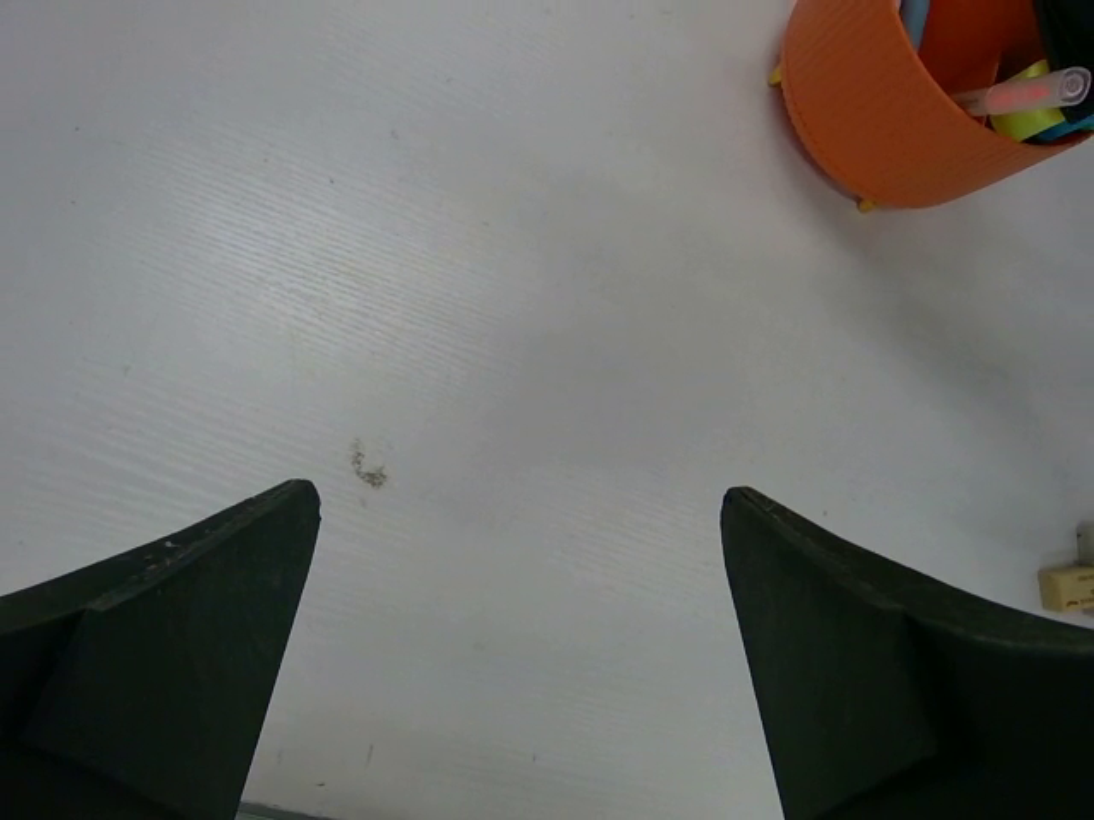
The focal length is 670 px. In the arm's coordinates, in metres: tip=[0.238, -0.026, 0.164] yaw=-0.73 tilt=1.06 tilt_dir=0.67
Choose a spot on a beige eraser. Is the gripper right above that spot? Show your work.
Beige eraser: pixel (1069, 585)
Where the gripper would land: (422, 508)
Error right in the image ≈ 0.369 m
Error up in the image ≈ -0.039 m
Image right, in the arm's axes = (cos(yaw), sin(yaw)) = (cos(-0.73), sin(-0.73)) = (0.745, -0.667)
Image up, in the arm's axes = (-sin(yaw), cos(yaw)) = (0.667, 0.745)
Move = error right · image right + error up · image up = 0.369 · (0.745, -0.667) + (-0.039) · (0.667, 0.745) = (0.249, -0.275) m
Goal = tip + move = (0.238, -0.026) + (0.249, -0.275) = (0.487, -0.301) m
Length of the move = √(0.249² + (-0.275)²) = 0.371 m
Lined up (within 0.02 m)? 0.371 ≥ 0.02, so no
